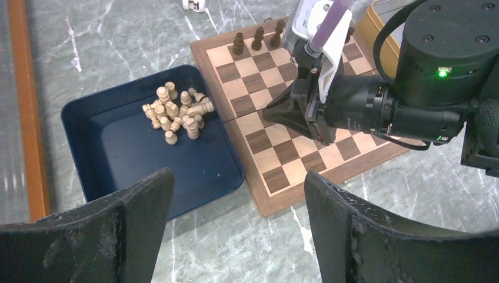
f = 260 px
- How far ahead of your fingertips is the board at column 248, row 78, counting only the way the gripper faces? Use millimetres. A rough figure will do.
- 245 millimetres or so.
- From the wrist camera view, is the dark pawn at column 259, row 35 on the gripper's left side? Answer yes or no.
- No.
- How much lateral travel brings the tool tip in line with the dark blue tray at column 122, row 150? Use millimetres. A rough figure will do.
- 177 millimetres to the left.
- how far in front of the tool tip is the dark blue tray, along the approach
Use millimetres. A rough figure will do.
- 138 millimetres or so.
- Ignoring left-right and up-down, how far ahead of the fingers along the approach axis is the dark pawn at column 259, row 35? Use millimetres. A rough figure will do.
- Around 286 millimetres to go.
